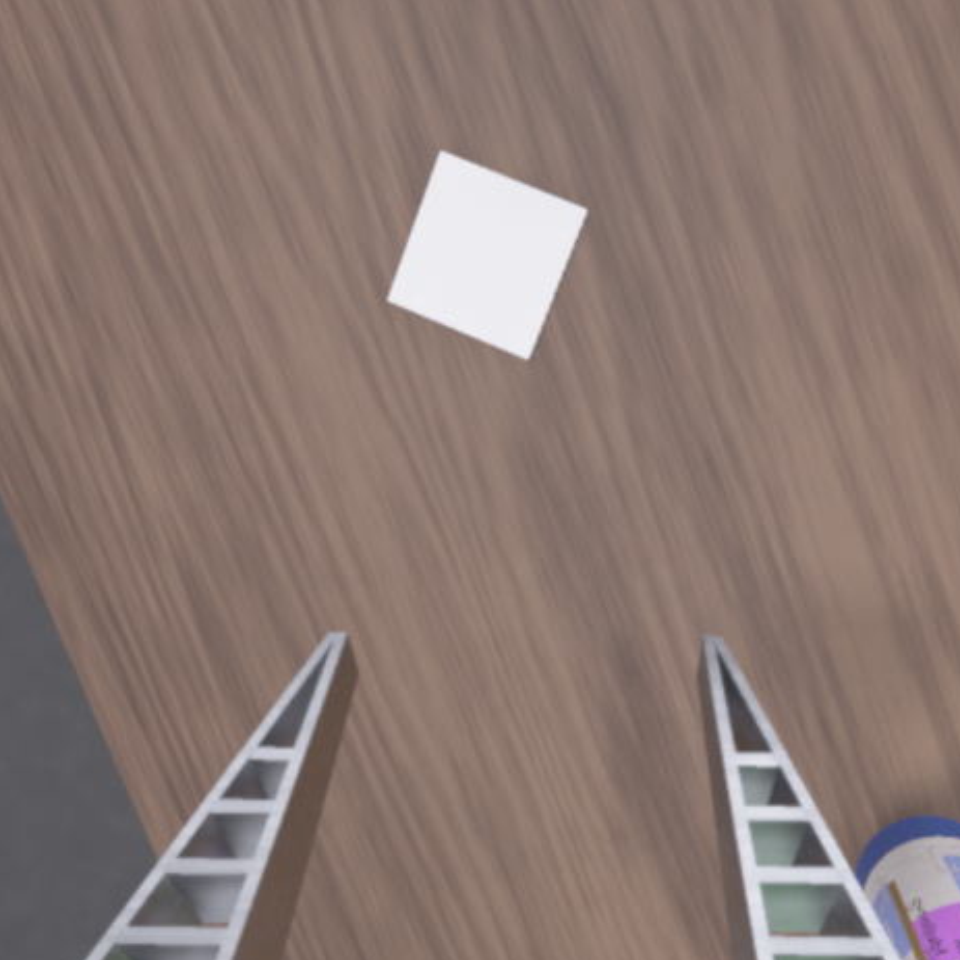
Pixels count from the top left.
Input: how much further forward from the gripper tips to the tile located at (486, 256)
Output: 9.4 inches forward.
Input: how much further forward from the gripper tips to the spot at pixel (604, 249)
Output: 9.3 inches forward.
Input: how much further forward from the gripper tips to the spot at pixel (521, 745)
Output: 4.8 inches forward.
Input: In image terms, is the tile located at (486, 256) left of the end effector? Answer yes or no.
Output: yes
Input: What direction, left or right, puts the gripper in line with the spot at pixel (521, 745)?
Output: Left for the spot at pixel (521, 745).
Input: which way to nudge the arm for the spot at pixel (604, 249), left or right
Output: I'd say right.
